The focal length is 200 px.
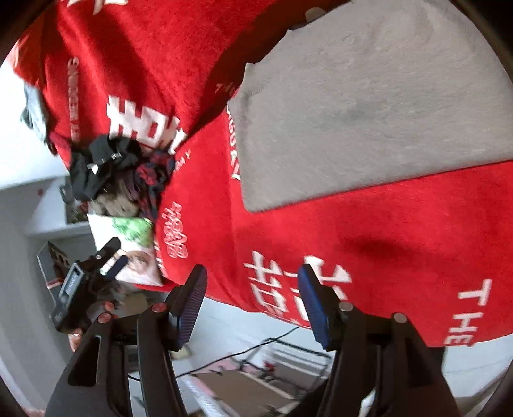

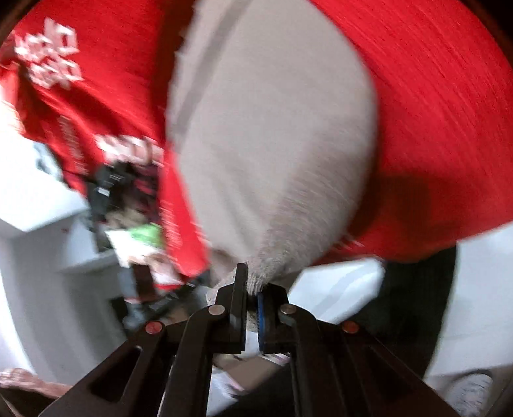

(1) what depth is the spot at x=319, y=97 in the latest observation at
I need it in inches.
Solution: 4.9
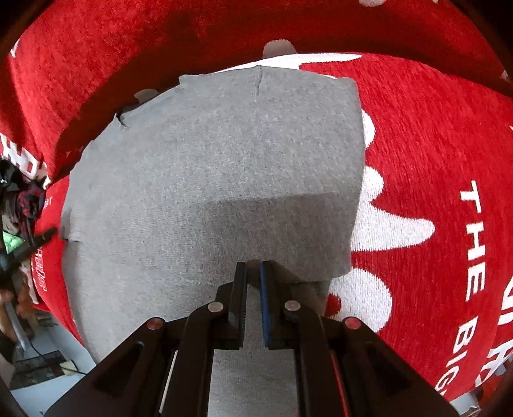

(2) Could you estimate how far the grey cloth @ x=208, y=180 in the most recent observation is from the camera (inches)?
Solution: 6.0
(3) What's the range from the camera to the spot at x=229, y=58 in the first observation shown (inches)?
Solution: 11.0
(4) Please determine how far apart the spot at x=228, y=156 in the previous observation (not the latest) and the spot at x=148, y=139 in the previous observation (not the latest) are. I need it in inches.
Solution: 22.9
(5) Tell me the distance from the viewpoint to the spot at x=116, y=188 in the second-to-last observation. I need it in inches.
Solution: 30.4
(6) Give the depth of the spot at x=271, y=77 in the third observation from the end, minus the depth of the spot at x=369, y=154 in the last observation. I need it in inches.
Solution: 5.6
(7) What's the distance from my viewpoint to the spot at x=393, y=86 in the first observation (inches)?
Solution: 5.1
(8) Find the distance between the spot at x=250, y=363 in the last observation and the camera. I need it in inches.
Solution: 4.8
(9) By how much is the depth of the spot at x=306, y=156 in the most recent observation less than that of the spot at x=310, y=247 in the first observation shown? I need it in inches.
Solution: 4.5
